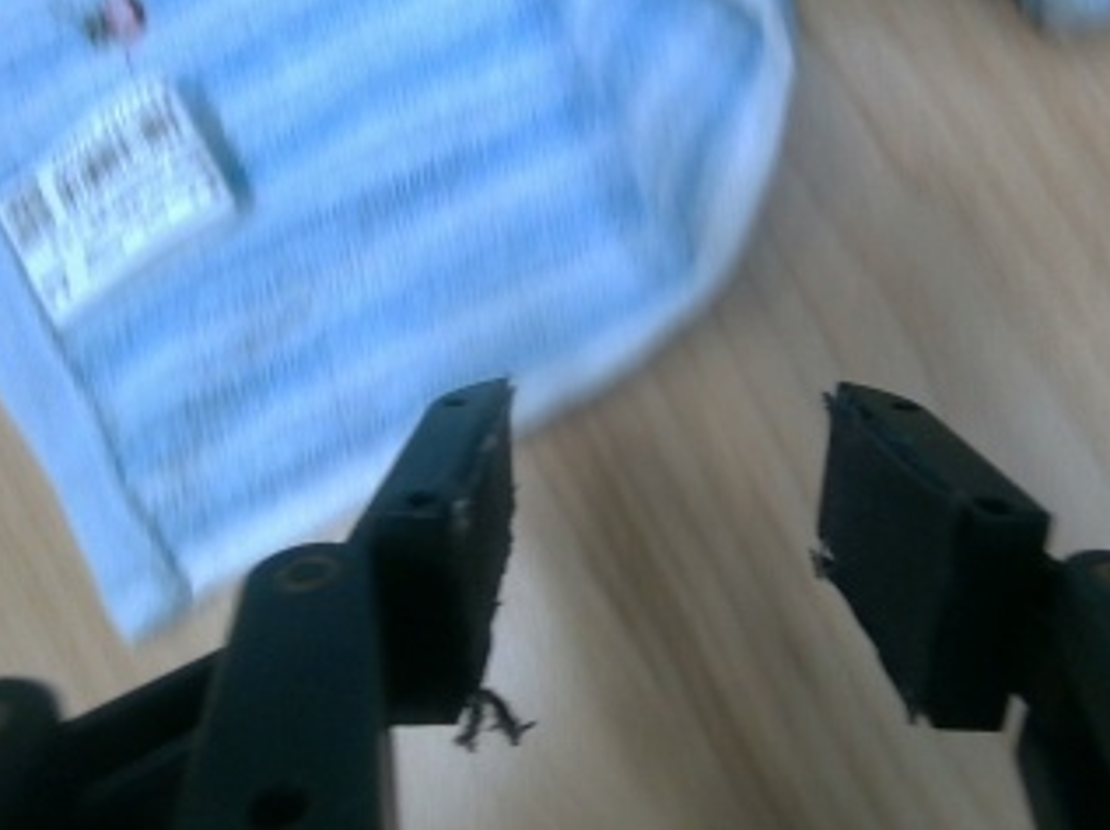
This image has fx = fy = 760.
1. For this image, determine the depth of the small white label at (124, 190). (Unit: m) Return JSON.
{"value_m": 0.140}
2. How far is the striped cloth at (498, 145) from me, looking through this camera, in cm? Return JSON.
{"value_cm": 13.9}
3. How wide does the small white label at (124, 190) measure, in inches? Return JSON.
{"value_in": 1.1}
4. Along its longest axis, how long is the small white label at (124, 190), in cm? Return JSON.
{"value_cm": 4.1}
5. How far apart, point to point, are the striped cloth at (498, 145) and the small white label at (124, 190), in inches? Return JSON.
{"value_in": 2.8}
